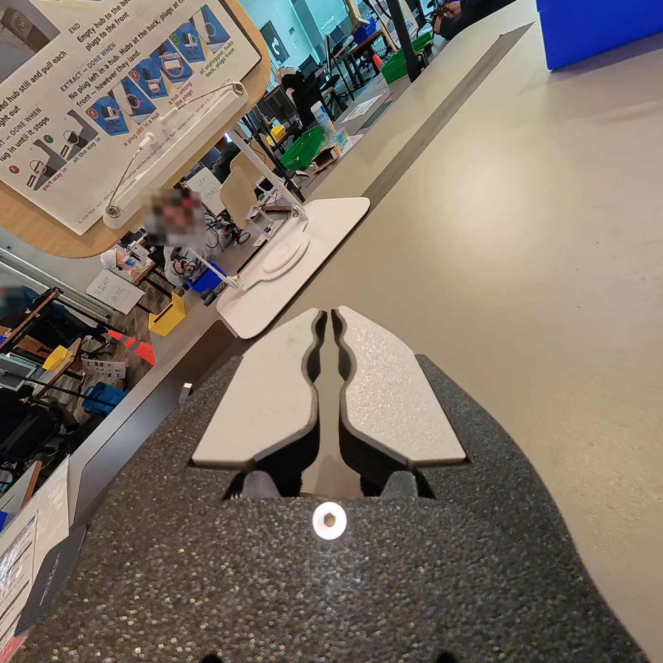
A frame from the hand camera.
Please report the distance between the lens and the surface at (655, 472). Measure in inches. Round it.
Approximately 4 inches
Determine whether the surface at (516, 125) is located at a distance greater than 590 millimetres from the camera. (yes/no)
No
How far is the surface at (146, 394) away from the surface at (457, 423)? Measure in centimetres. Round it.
Approximately 42 centimetres
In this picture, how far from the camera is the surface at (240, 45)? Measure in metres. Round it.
Approximately 0.31 metres
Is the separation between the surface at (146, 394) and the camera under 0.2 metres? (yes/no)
No
